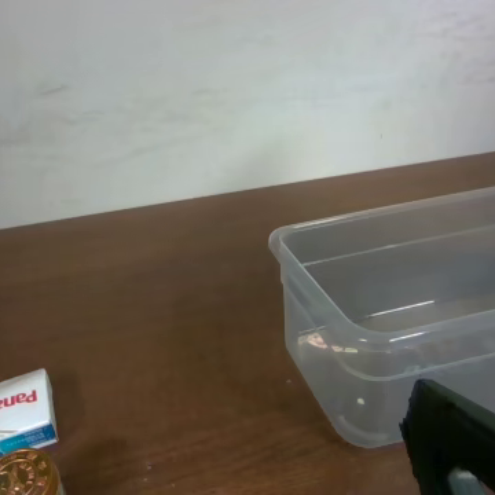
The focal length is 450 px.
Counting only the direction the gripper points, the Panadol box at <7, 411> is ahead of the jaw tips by 0.141 m.
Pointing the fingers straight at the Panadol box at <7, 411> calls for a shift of 0.120 m left and 0.150 m down.
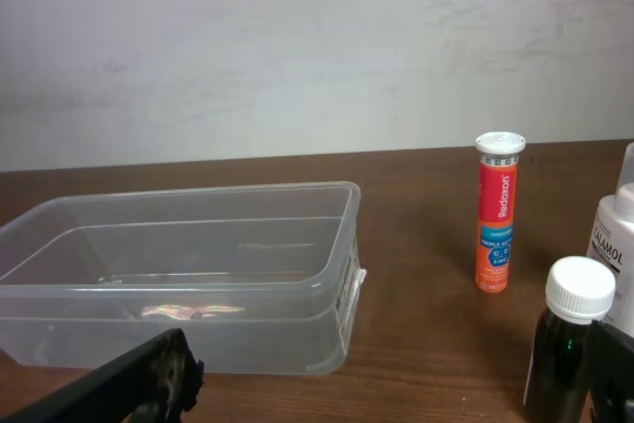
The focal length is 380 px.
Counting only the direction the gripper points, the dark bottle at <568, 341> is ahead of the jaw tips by 0.074 m.
